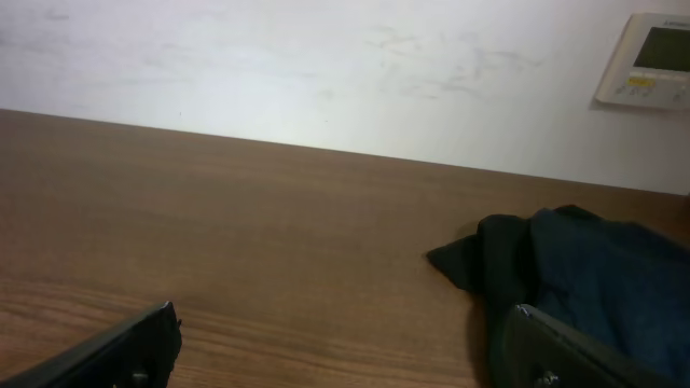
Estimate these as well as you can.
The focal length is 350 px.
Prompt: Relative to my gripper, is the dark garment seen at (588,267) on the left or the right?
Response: Right.

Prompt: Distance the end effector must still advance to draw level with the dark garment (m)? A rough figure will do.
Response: 0.18 m.

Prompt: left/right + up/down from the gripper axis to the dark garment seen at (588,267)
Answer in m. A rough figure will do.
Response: 0.21 m right, 0.11 m down.

